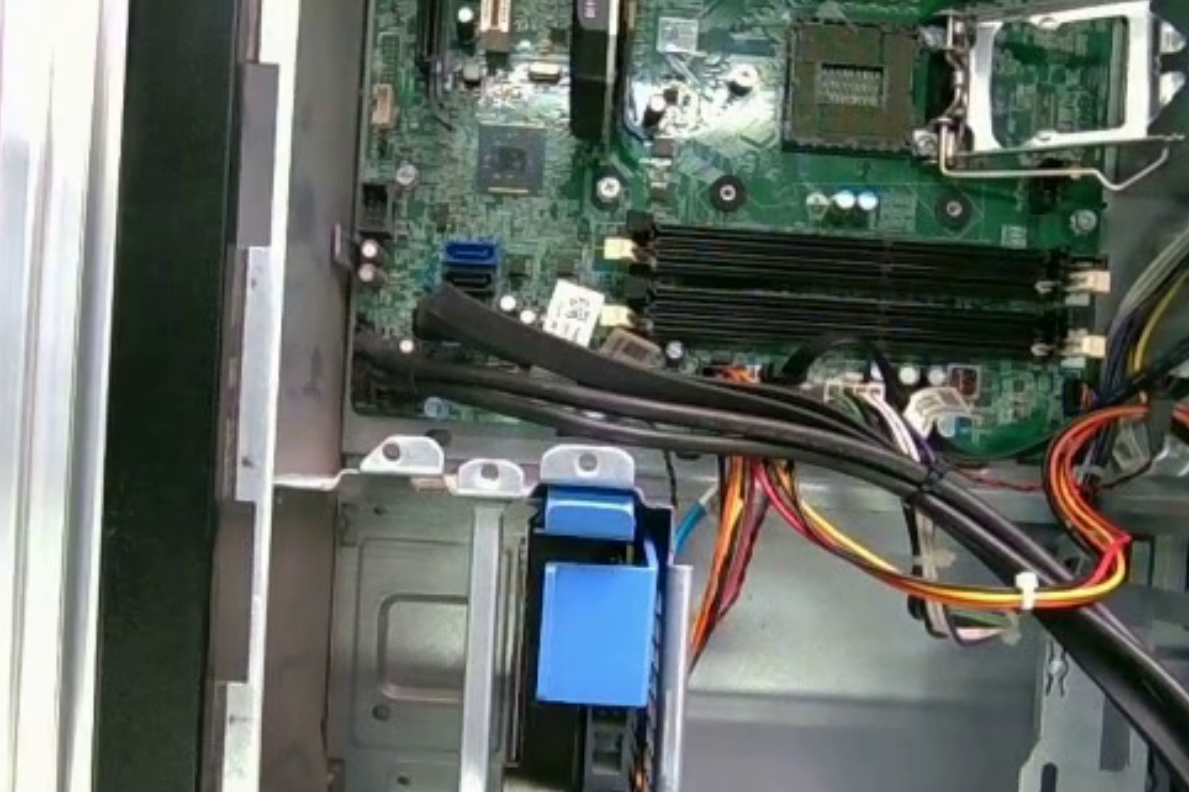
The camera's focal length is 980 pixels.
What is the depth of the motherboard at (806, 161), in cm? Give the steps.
Actual size ~ 24.1 cm
Opposite edges: (363, 134), (1097, 180)
Size in pixels = sqrt((1097 - 363)**2 + (180 - 134)**2) = 735 px
Distance from the camera = focal length * actual size / size in pixels = 980 * 24.1 / 735 = 32.1 cm
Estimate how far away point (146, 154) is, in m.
0.162
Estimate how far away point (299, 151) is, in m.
0.261
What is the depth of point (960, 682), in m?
0.341
